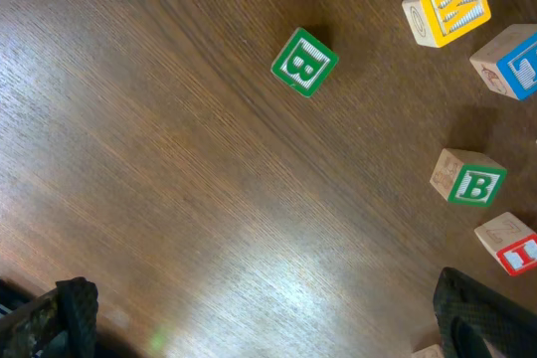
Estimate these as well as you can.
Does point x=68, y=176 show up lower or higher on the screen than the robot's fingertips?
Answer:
higher
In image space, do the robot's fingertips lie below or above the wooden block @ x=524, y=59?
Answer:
below
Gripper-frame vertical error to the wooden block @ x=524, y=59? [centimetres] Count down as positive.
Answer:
-5.4
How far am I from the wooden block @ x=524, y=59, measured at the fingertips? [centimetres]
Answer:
20.2
